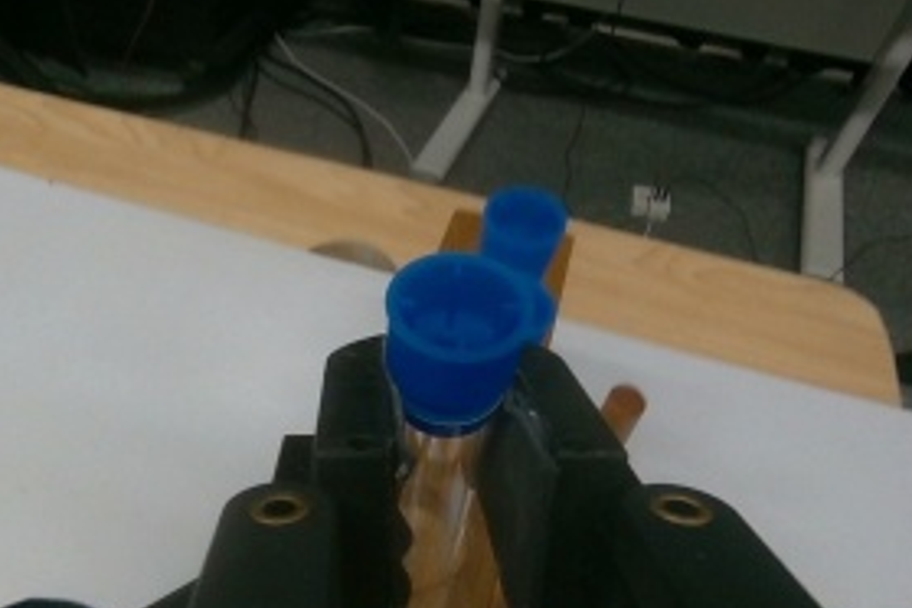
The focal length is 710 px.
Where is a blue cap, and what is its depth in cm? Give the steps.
Location: (462, 302)
Opposite edges: (460, 256), (460, 433)
Span in the image = 433 - 256 = 177 px
Real span ≈ 2.1 cm
Distance = focal length × real span / span in the image = 710 × 2.1 / 177 = 8.4 cm
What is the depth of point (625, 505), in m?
0.071
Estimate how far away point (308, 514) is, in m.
0.070
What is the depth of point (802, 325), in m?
0.329
